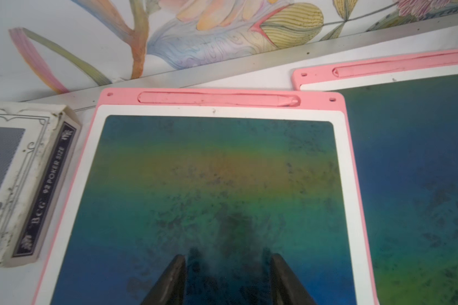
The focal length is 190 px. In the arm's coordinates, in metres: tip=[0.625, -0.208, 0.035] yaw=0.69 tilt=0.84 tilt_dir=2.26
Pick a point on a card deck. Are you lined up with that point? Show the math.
Card deck: at (10, 185)
Where the gripper would land if it went straight down: (229, 262)
Error right in the image ≈ -0.135 m
Error up in the image ≈ 0.041 m
Image right, in the arm's axes = (cos(yaw), sin(yaw)) = (cos(0.69), sin(0.69)) = (0.771, 0.637)
Image up, in the arm's axes = (-sin(yaw), cos(yaw)) = (-0.637, 0.771)
Move = error right × image right + error up × image up = -0.135 × (0.771, 0.637) + 0.041 × (-0.637, 0.771) = (-0.130, -0.054) m
Target = tip + move = (0.625, -0.208) + (-0.130, -0.054) = (0.495, -0.262) m
Distance to move = √((-0.130)² + (-0.054)²) = 0.141 m
Lined up (within 0.02 m)? 0.141 ≥ 0.02, so no
